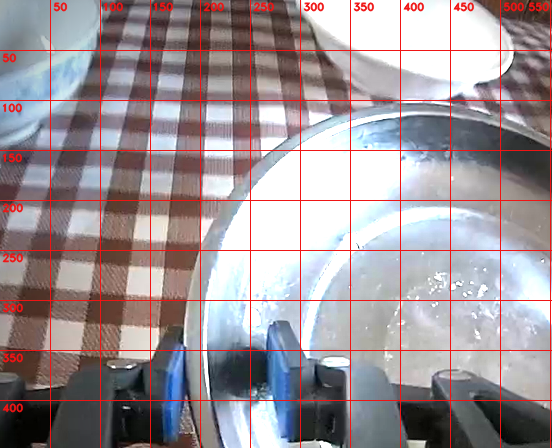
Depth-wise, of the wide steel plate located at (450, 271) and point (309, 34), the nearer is the wide steel plate located at (450, 271).
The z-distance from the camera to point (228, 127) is 0.304 m.
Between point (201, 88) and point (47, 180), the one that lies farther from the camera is point (201, 88).
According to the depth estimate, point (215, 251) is 0.160 m from the camera.
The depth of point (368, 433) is 0.078 m.
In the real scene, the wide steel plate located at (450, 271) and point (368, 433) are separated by 0.133 m, point to point.
